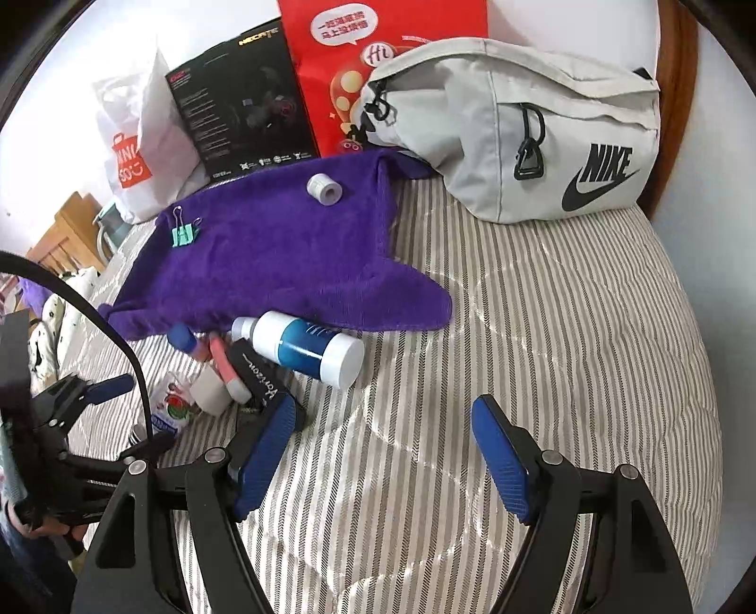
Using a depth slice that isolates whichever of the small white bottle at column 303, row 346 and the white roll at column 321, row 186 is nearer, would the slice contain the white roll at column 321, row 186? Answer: no
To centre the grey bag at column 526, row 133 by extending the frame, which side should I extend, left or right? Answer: right
